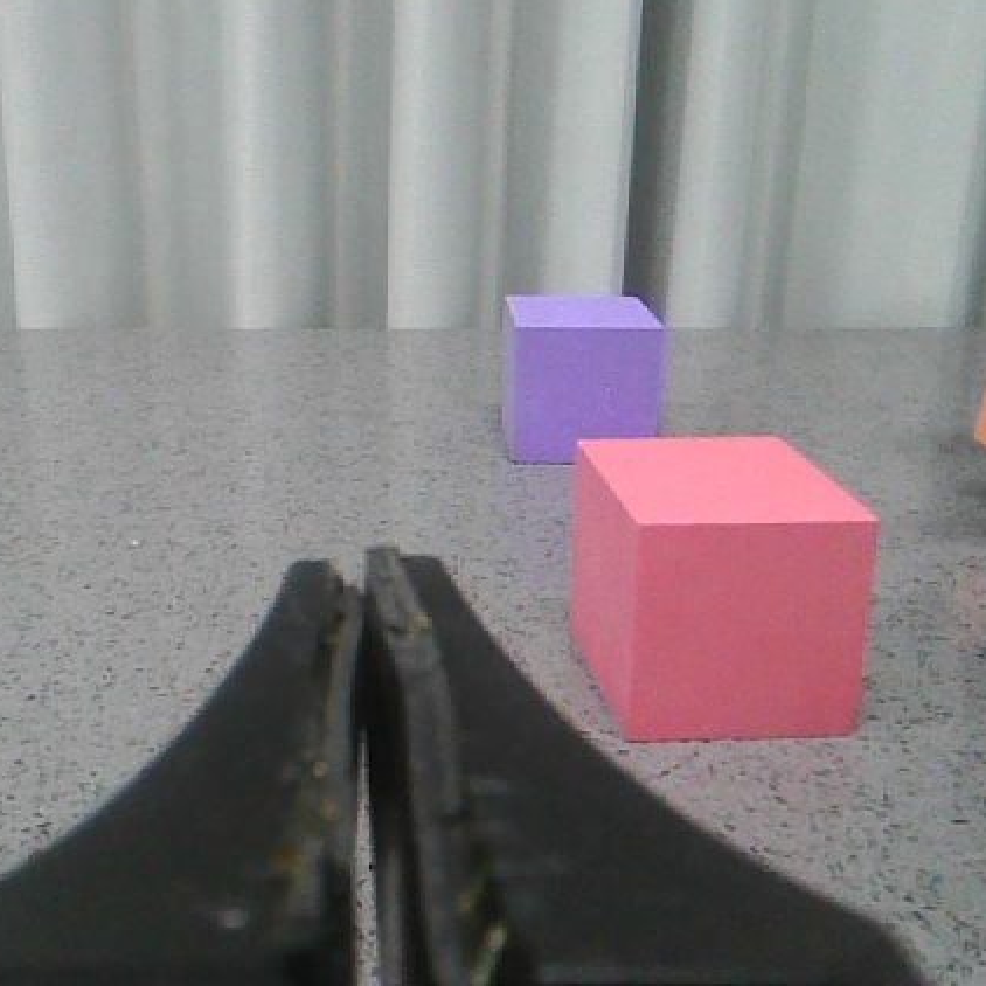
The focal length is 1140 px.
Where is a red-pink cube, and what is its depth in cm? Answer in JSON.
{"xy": [723, 559], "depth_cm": 28.4}
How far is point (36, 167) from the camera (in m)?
0.699
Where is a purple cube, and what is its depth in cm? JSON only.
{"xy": [582, 356], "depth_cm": 47.5}
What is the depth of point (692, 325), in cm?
72.8
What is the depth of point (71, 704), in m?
0.315
